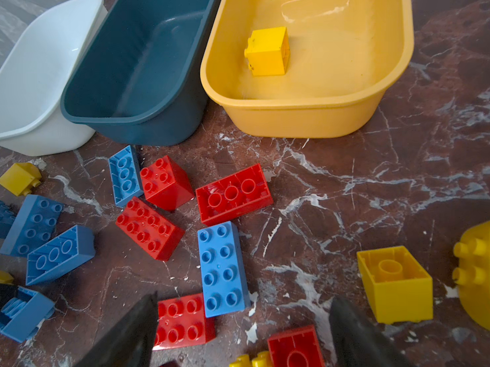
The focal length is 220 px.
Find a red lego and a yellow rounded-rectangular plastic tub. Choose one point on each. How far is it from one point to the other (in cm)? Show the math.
Red lego: at (236, 195), depth ≈ 20.4 cm
Yellow rounded-rectangular plastic tub: at (346, 18), depth ≈ 25.8 cm
Gap across the image ≈ 22.6 cm
Depth gap = 25.8 - 20.4 = 5.4 cm
Straight-line distance = √(gap across the image² + depth gap²) = √(22.6² + 5.4²) = 23.2 cm
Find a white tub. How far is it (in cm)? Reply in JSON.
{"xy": [18, 119], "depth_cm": 34.3}
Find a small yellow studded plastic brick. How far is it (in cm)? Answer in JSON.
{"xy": [267, 53], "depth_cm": 23.4}
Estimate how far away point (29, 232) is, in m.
0.248
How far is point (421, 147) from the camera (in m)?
0.188
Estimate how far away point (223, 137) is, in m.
0.251
